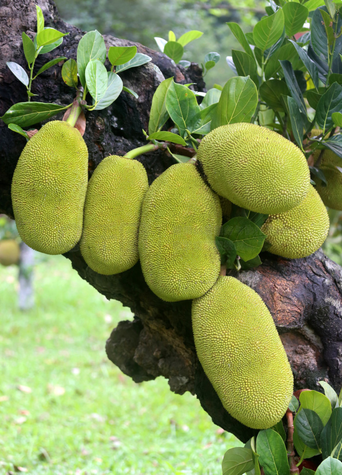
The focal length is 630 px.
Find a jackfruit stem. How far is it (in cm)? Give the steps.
Position in the image: (141, 150)
Edge pixels: (124, 156), (157, 145)
Size in the image = √((157 − 124)² + (156 − 145)²) = 35 px
Actual size ≈ 8.3 cm
Depth = focal length × actual size ÷ size in the image = 630 × 8.3 ÷ 35 = 149.4 cm
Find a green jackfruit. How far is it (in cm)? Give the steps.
Position in the image: (242, 353)
Edge pixels: (215, 283), (270, 425)
Size in the image = √((270 − 215)² + (425 − 283)²) = 152 px
Actual size ≈ 32.0 cm
Depth = focal length × actual size ÷ size in the image = 630 × 32.0 ÷ 152 = 132.6 cm
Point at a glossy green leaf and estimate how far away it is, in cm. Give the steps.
Position in the image: (159, 107)
Edge pixels: (153, 133), (165, 79)
Size in the image = √((165 − 153)² + (133 − 79)²) = 55 px
Actual size ≈ 13.0 cm
Depth = focal length × actual size ÷ size in the image = 630 × 13.0 ÷ 55 = 148.9 cm
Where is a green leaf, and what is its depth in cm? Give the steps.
Position in the image: (90, 52)
Edge pixels: (80, 83), (97, 31)
Size in the image = √((97 − 80)² + (83 − 31)²) = 55 px
Actual size ≈ 12.6 cm
Depth = focal length × actual size ÷ size in the image = 630 × 12.6 ÷ 55 = 144.3 cm
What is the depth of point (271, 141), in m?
1.327
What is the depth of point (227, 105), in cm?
144.2
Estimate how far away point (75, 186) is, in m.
1.381
